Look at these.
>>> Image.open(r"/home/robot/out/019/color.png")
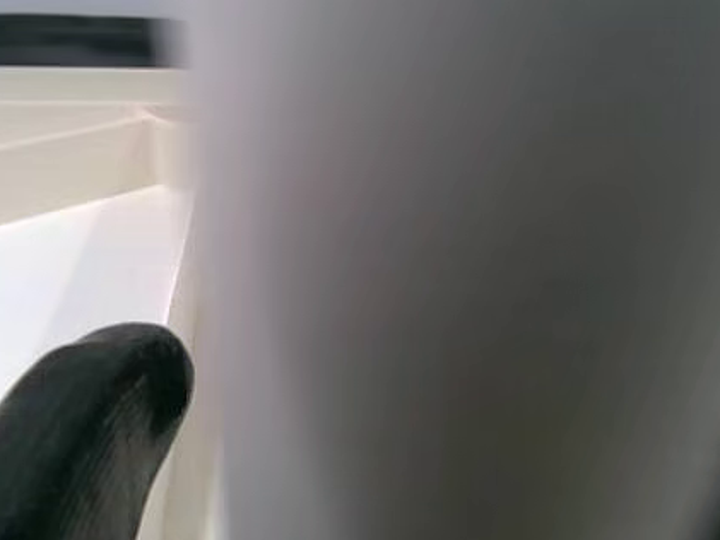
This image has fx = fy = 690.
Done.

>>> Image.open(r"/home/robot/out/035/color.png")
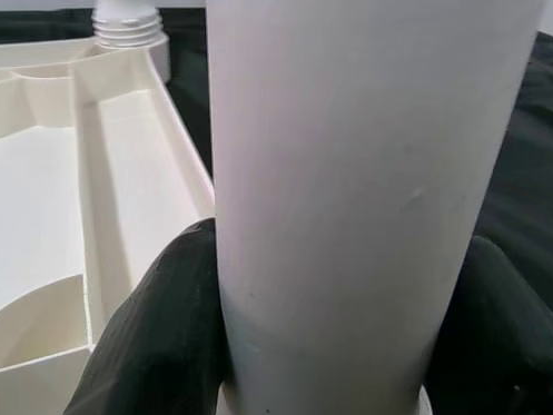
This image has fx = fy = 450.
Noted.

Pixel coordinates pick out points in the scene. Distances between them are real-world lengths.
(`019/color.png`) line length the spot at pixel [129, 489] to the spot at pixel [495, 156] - 0.055 m.
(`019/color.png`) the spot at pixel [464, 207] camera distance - 0.075 m.
